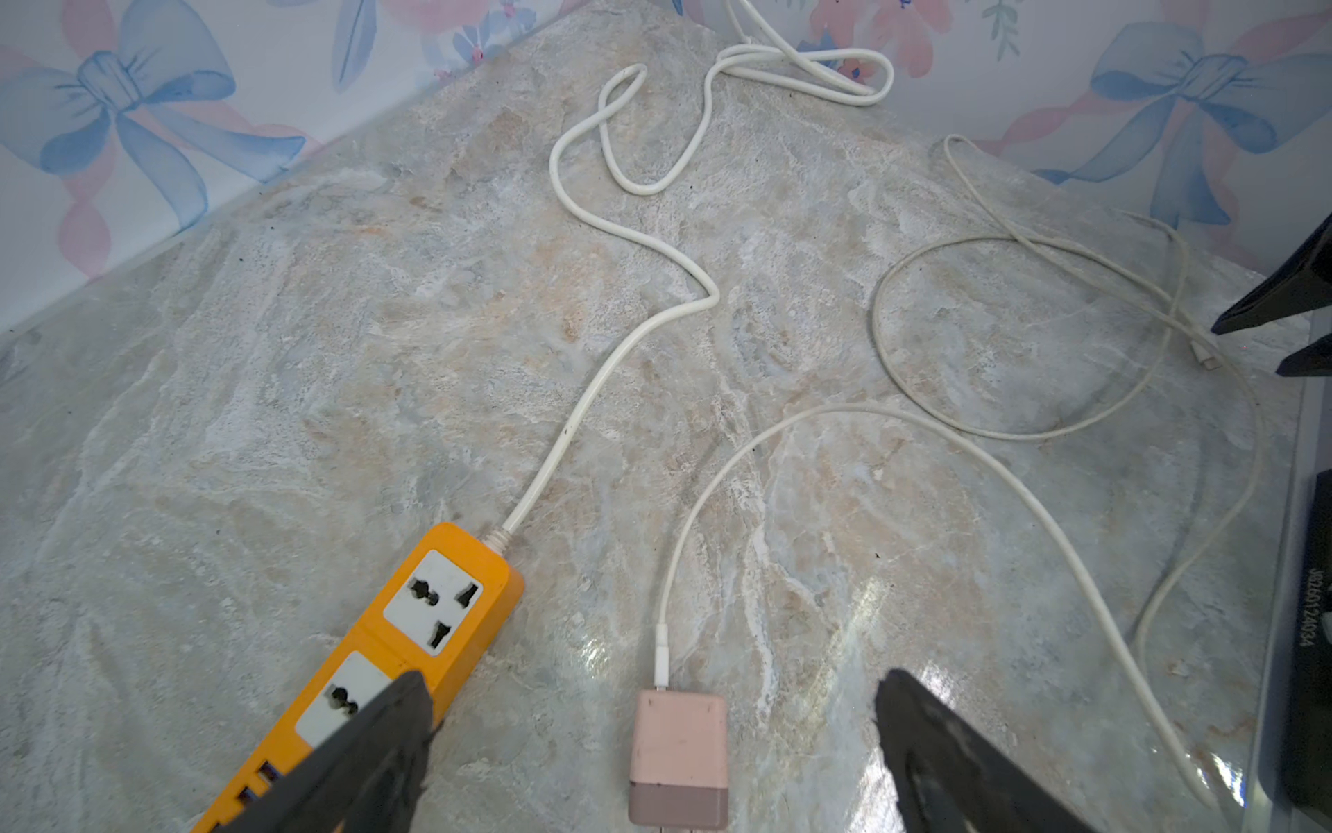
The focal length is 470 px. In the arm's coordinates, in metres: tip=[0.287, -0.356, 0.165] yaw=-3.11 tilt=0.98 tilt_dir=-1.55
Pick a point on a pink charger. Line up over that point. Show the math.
Pink charger: at (678, 750)
Where the gripper would land: (655, 697)
Gap right in the picture ≈ 0.009 m
Gap up in the picture ≈ -0.018 m
Picture right, in the arm's axes = (cos(yaw), sin(yaw)) = (cos(-3.11), sin(-3.11)) = (-1.000, -0.032)
Picture up, in the arm's axes = (-sin(yaw), cos(yaw)) = (0.032, -1.000)
Move = gap right × picture right + gap up × picture up = 0.009 × (-1.000, -0.032) + (-0.018) × (0.032, -1.000) = (-0.010, 0.018) m
New position = tip + move = (0.287, -0.356) + (-0.010, 0.018) = (0.277, -0.338) m
Length of the move = √((-0.010)² + 0.018²) = 0.021 m
Lined up already (within 0.02 m)? 0.021 ≥ 0.02, so no
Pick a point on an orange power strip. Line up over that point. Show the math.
Orange power strip: at (431, 627)
Where the gripper would land: (655, 697)
Gap right in the picture ≈ -0.102 m
Gap up in the picture ≈ 0.027 m
Picture right, in the arm's axes = (cos(yaw), sin(yaw)) = (cos(-3.11), sin(-3.11)) = (-1.000, -0.032)
Picture up, in the arm's axes = (-sin(yaw), cos(yaw)) = (0.032, -1.000)
Move = gap right × picture right + gap up × picture up = -0.102 × (-1.000, -0.032) + 0.027 × (0.032, -1.000) = (0.103, -0.024) m
New position = tip + move = (0.287, -0.356) + (0.103, -0.024) = (0.390, -0.380) m
Length of the move = √(0.103² + (-0.024)²) = 0.106 m
Lined up already (within 0.02 m)? 0.106 ≥ 0.02, so no
